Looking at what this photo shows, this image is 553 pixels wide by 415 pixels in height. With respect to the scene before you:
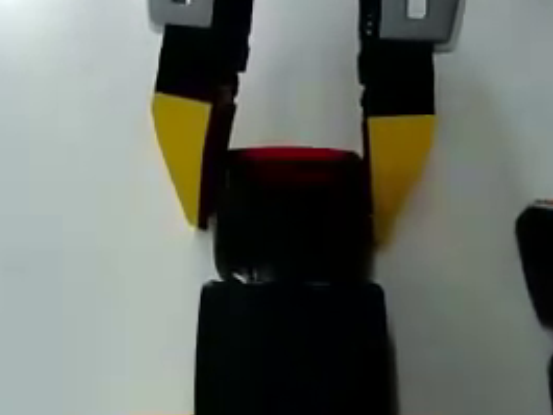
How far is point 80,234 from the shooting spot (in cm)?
15.9

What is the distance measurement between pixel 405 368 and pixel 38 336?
0.415 ft

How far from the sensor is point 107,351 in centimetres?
13.4

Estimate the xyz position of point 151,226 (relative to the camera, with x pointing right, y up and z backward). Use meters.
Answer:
(-0.047, -0.007, -0.160)

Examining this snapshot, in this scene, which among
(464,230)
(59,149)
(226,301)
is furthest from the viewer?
(59,149)

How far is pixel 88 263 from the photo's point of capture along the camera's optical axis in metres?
0.152

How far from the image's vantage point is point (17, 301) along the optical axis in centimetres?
14.3

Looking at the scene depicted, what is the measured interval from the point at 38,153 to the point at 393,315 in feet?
0.547

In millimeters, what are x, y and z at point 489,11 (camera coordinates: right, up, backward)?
(139, 129, -245)

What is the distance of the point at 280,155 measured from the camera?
145 mm

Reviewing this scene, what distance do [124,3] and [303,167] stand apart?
0.195 meters

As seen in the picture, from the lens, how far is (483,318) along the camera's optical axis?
0.452 feet

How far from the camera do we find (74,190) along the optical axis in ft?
0.557

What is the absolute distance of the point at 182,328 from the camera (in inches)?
5.47

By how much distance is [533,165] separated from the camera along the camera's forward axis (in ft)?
0.571

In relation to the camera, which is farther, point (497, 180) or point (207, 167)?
point (497, 180)

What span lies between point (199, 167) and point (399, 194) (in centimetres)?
6.7

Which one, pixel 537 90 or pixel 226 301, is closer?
pixel 226 301

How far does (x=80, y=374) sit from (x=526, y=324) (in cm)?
15.6

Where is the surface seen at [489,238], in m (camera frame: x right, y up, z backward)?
(0.081, -0.012, -0.154)

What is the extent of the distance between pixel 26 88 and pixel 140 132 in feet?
0.289

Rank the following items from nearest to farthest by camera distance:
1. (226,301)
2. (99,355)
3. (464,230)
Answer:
1. (226,301)
2. (99,355)
3. (464,230)

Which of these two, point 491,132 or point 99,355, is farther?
point 491,132
